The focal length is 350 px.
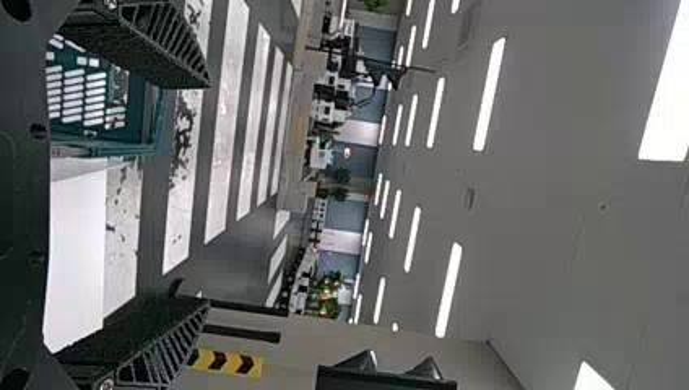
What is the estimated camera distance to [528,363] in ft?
8.288

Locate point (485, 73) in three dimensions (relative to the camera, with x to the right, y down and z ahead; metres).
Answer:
(1.733, -1.478, 4.332)

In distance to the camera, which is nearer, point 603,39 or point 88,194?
point 88,194

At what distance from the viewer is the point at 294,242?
10585 mm

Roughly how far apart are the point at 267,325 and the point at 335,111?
7421 millimetres

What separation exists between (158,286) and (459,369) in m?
2.288

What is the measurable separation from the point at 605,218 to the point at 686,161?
52.6 cm

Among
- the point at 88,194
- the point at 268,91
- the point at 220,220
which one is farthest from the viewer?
the point at 268,91

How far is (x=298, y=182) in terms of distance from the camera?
706.0 centimetres

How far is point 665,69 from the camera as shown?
177.5 centimetres

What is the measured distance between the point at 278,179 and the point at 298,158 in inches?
30.63

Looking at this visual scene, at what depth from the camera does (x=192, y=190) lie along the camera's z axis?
274.4 cm

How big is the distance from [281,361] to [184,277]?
3.451 ft

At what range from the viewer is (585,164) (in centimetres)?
227.0

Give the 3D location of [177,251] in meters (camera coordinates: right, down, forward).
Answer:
(-1.255, 0.435, 2.643)

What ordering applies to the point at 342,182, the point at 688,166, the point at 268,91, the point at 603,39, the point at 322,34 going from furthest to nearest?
the point at 342,182, the point at 322,34, the point at 268,91, the point at 603,39, the point at 688,166

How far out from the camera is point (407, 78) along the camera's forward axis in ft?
32.390

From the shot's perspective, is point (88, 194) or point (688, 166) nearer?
point (88, 194)

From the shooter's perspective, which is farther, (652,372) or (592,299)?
(592,299)

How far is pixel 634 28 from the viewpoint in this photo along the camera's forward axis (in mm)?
2046

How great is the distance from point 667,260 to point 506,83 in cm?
251.3

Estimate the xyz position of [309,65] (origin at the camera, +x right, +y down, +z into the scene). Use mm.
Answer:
(-636, -2313, 6370)

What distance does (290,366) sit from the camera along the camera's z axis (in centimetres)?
244.3
